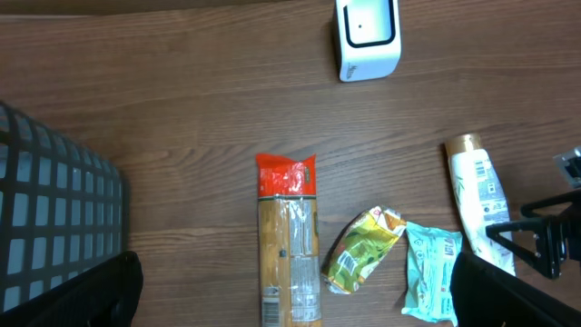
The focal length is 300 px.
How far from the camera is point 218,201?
0.451 meters

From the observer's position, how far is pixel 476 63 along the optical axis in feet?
1.612

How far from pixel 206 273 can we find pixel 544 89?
2.013ft

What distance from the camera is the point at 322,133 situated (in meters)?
0.470

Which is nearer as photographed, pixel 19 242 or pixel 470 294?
pixel 470 294

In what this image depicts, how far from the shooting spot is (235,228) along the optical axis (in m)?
0.443

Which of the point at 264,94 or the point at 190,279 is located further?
the point at 264,94

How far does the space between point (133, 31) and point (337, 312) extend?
56.6 cm

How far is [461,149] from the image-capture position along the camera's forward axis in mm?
422

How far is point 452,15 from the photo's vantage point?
0.509 meters

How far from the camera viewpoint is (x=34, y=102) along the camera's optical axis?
48.5 cm

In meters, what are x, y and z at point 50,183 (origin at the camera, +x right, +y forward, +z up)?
(-0.228, 0.275, -0.018)

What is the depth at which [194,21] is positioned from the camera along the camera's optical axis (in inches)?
20.14

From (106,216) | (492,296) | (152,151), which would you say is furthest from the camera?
(152,151)

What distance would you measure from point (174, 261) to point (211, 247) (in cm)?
5.7

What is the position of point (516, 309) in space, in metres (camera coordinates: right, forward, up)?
(0.049, 0.063, -0.031)

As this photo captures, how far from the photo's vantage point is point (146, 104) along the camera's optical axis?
1.584 ft

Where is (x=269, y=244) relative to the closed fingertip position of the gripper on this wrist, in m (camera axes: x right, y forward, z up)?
(-0.030, 0.315, -0.078)

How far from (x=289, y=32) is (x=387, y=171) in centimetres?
28.6

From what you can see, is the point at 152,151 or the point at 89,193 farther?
the point at 152,151

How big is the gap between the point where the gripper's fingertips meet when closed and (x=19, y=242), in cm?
26.1

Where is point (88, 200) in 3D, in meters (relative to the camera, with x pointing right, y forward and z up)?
(-0.233, 0.335, -0.041)

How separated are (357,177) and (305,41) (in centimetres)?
24.7

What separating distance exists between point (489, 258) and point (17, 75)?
2.589 ft

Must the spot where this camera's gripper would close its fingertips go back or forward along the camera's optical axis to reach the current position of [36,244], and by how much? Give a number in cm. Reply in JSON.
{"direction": "forward", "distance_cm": 15.8}

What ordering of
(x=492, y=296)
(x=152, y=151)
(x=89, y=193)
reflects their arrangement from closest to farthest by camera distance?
(x=492, y=296), (x=89, y=193), (x=152, y=151)

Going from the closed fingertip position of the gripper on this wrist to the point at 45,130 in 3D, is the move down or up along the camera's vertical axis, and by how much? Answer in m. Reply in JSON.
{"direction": "up", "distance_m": 0.067}
